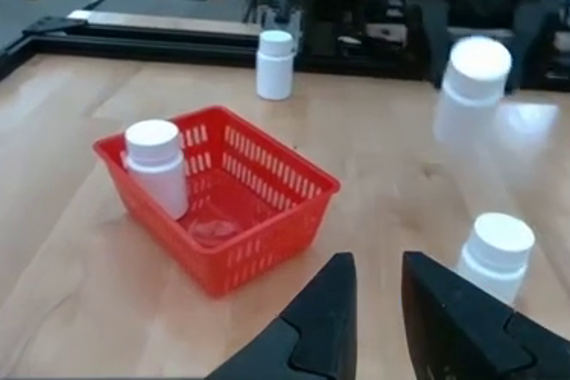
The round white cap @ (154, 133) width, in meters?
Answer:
It's about 0.036m across.
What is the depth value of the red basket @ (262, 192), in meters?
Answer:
Somewhere near 0.404m.
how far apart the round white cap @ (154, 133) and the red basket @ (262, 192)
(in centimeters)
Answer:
It comes to 9.9cm.
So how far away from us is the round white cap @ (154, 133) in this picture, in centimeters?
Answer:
34.8cm.
